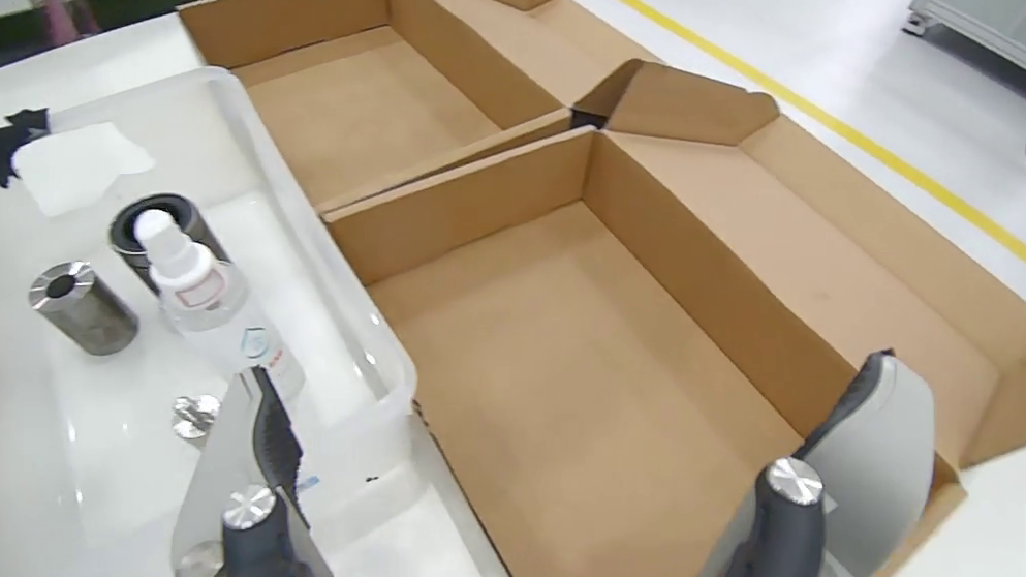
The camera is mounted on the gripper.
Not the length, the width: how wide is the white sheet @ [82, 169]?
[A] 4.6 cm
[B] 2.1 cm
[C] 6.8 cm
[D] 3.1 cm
[A] 4.6 cm
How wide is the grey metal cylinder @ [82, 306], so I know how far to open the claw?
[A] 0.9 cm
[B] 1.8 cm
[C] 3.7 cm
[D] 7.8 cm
[C] 3.7 cm
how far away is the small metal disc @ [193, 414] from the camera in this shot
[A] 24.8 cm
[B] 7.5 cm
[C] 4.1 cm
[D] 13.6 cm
[A] 24.8 cm
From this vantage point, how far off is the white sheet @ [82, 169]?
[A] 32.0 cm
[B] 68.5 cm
[A] 32.0 cm
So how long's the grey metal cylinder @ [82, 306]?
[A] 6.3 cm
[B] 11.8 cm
[A] 6.3 cm
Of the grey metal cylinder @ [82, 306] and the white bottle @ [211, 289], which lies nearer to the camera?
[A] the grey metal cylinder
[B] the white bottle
[B] the white bottle
